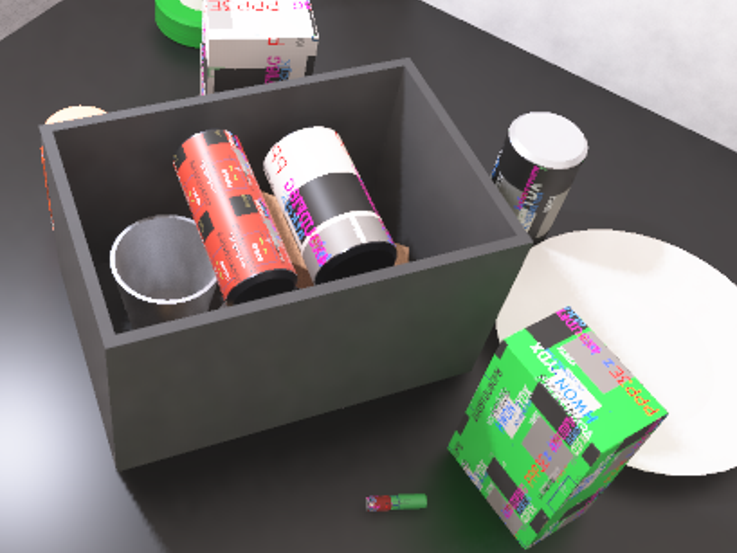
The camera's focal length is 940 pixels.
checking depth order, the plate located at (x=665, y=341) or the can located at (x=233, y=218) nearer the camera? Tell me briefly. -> I'd say the can.
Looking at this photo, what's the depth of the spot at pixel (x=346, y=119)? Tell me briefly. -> Roughly 78.0 centimetres.
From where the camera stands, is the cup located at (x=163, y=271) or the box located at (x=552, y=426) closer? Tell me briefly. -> The box, it seems.
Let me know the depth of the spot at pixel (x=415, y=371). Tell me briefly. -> About 75.5 centimetres.
